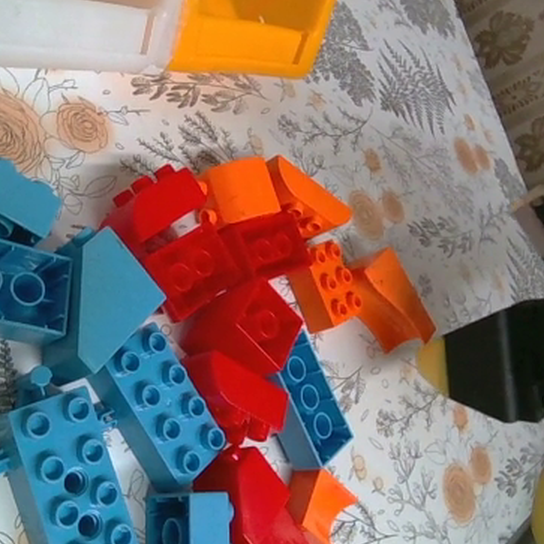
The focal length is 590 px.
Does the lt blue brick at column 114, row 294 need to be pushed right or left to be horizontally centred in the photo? right
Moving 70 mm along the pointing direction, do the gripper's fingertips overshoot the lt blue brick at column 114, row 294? nope
